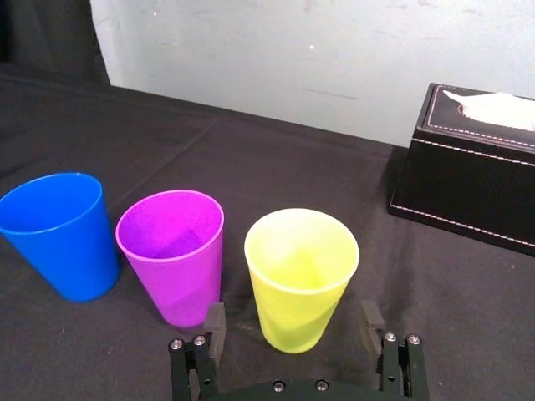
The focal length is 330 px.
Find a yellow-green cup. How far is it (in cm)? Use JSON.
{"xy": [302, 252], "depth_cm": 22.4}
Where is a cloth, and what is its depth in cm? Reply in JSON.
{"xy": [446, 287], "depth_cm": 26.6}
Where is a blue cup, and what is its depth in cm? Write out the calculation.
Position in the image: (42, 210)
Edge pixels: (44, 176), (69, 299)
Apparent span = √((69 - 44)² + (299 - 176)²) = 126 px
Real span ≈ 9.0 cm
Depth = focal length · real span / apparent span = 330 · 9.0 / 126 = 23.6 cm
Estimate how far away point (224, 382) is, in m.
0.21
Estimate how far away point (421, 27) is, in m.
0.57
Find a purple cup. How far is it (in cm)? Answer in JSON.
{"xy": [168, 234], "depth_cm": 23.7}
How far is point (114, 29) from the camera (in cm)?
86.2
